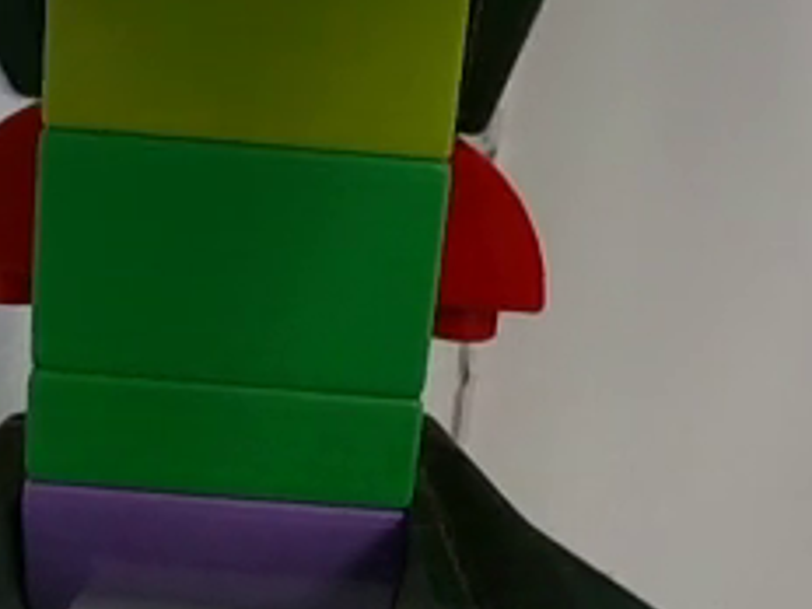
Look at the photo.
From the yellow-green brick at (215, 12) to the green brick at (197, 260): what is the 3D move in camera-relative left/right, up/down and forward/back? In m, please.
left by 0.002 m, down by 0.019 m and forward by 0.004 m
I'm curious, is the green brick at (197, 260) narrower than 0.03 m? Return a boolean.
true
